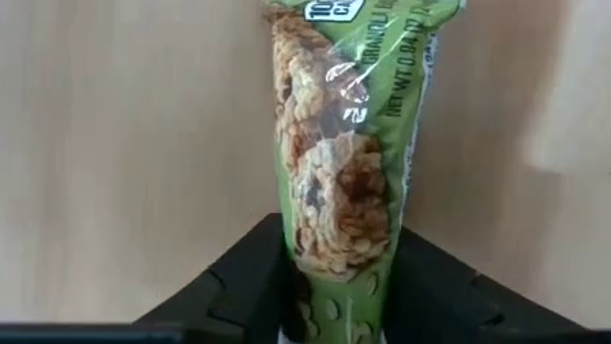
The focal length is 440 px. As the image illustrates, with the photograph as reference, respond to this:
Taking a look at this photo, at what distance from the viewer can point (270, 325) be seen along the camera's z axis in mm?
79

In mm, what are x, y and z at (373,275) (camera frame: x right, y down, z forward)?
(12, 18, 77)

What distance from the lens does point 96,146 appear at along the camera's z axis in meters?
0.108

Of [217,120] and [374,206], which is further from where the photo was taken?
[217,120]

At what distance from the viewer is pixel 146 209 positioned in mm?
113

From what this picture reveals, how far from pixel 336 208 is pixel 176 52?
58 millimetres

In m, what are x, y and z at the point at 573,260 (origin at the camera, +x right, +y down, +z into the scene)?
(0.074, 0.024, 0.124)

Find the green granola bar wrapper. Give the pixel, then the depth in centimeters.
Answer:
(349, 172), 7.2 centimeters

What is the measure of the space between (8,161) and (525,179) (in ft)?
0.434

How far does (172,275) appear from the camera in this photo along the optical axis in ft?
0.385

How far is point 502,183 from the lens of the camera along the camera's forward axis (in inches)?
4.60

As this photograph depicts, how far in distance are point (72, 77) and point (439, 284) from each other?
0.093 m

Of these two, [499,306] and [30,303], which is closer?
[499,306]

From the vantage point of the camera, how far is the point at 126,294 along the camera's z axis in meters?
0.118

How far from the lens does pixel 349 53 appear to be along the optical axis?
0.073 metres

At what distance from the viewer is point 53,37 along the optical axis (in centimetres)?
10.1

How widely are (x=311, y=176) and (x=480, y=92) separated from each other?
6.0cm
